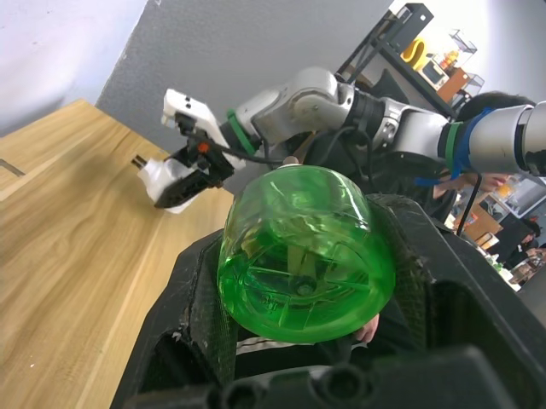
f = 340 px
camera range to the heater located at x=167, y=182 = 392 mm
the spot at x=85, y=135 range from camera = 447 mm
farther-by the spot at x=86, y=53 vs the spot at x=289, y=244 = 472 mm
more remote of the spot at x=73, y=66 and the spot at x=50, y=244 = the spot at x=73, y=66
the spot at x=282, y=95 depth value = 372 mm
